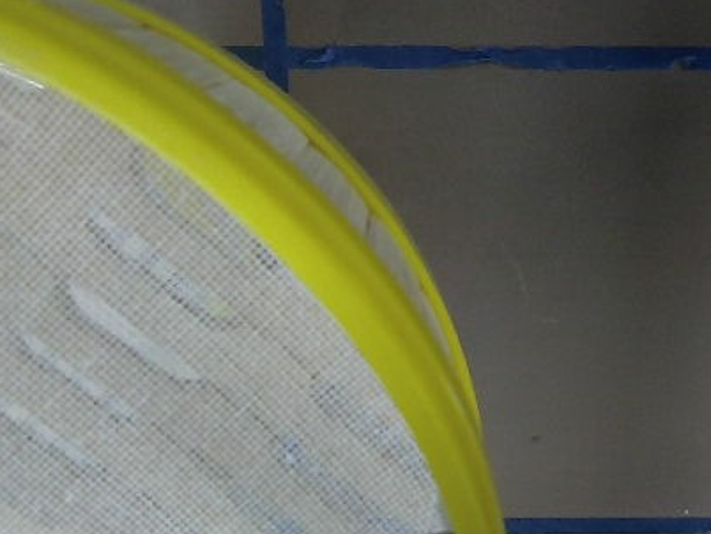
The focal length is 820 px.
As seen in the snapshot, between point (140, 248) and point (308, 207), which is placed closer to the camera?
point (308, 207)

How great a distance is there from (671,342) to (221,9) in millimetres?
255

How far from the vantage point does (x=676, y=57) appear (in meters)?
0.348

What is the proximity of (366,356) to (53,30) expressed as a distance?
0.055 m

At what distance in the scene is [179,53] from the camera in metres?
0.111

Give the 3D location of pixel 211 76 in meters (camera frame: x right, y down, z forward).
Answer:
(-0.019, -0.025, 0.111)

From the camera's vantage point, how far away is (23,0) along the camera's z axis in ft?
0.337

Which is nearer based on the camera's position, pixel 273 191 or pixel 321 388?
pixel 273 191

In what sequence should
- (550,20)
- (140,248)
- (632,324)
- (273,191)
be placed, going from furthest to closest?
(632,324) → (550,20) → (140,248) → (273,191)

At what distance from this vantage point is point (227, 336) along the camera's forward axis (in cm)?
14.9

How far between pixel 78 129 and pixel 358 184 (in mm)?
49

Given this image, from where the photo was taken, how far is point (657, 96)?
1.159ft

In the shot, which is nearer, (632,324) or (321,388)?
(321,388)

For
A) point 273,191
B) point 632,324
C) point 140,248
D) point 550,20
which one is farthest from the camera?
point 632,324

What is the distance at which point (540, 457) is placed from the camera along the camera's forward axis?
0.409m

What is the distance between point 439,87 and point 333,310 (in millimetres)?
269

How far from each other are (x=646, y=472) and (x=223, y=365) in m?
0.321

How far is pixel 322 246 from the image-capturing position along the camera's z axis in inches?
4.08

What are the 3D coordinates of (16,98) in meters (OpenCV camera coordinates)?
(-0.054, -0.027, 0.138)

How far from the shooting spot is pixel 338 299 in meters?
0.105

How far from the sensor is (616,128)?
0.358 m

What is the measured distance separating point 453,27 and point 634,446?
0.731 ft

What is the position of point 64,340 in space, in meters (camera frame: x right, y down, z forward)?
(-0.053, 0.014, 0.155)
